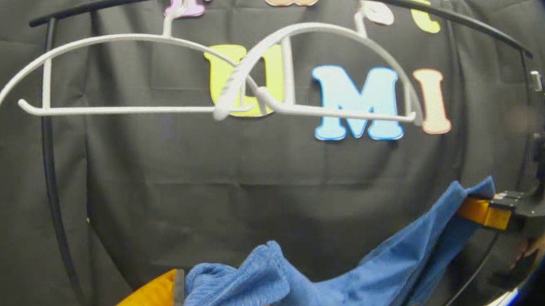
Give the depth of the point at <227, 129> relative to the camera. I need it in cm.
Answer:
72.7 cm.
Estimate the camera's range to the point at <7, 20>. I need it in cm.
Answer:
38.5 cm.
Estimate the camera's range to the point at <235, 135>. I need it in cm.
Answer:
72.7 cm.
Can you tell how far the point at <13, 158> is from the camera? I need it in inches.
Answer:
19.1 in.
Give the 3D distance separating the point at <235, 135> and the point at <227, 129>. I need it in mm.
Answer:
30 mm.
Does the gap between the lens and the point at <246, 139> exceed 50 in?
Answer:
No.
